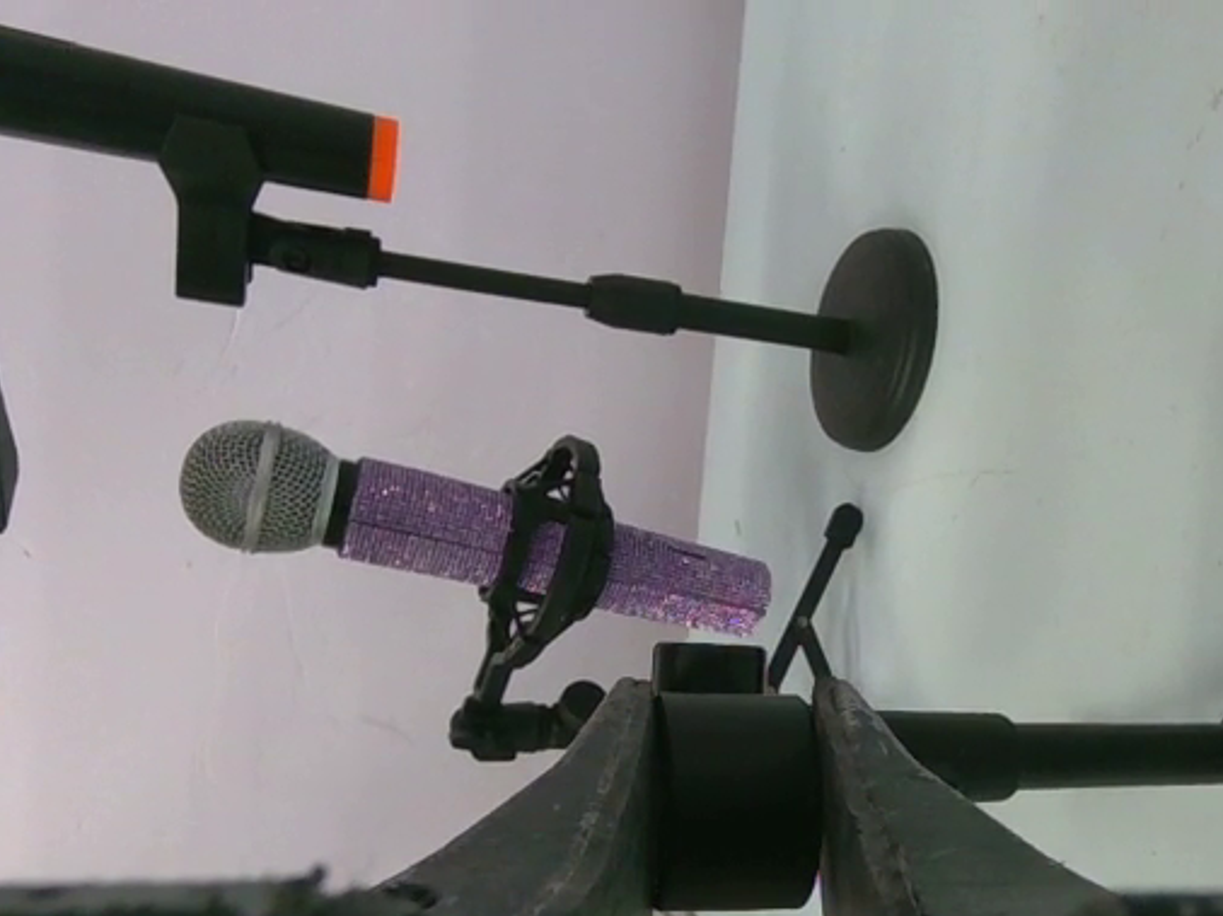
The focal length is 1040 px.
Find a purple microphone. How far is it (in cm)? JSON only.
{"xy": [274, 496], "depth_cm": 37.4}
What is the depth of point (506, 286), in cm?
45.4
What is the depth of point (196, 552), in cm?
71.3
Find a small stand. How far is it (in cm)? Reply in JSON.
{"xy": [871, 332], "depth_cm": 50.2}
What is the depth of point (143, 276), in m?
0.686
